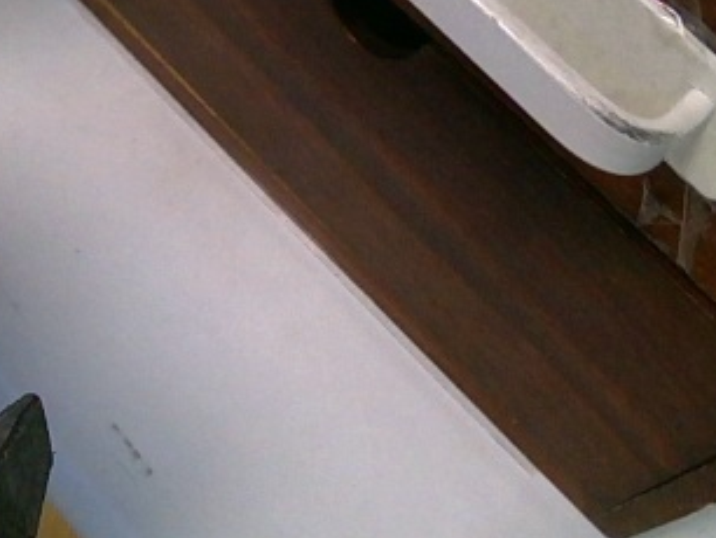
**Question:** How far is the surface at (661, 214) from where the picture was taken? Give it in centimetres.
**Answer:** The depth is 24.3 cm.

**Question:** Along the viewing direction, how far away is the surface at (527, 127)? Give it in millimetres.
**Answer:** I'd estimate 258 mm.

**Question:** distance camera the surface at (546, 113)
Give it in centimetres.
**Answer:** Close to 20.4 cm.

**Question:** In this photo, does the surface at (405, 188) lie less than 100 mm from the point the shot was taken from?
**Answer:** No.

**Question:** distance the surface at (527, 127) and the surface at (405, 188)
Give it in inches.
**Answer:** They're about 2.3 in apart.

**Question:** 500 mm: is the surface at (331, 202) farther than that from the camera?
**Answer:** No.

